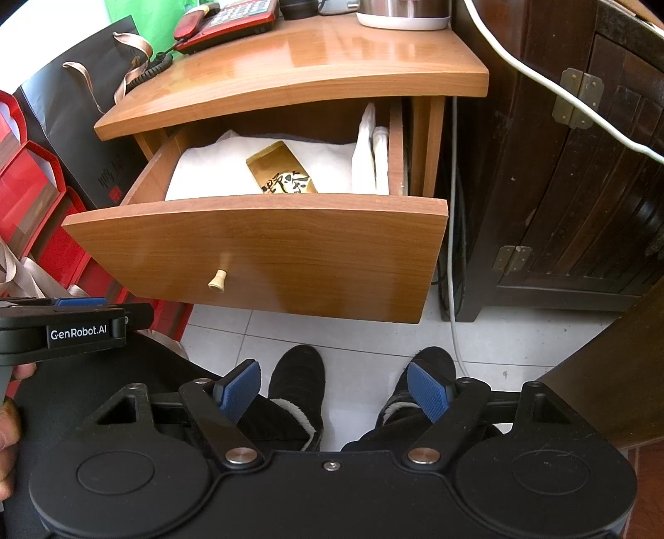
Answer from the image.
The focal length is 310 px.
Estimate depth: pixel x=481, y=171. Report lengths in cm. 32.1 centimetres
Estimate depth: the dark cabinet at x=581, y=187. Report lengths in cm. 25.7 centimetres
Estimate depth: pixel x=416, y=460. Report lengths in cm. 5.4 centimetres
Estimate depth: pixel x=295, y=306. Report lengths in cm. 30.6 centimetres
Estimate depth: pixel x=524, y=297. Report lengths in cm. 46.9 centimetres
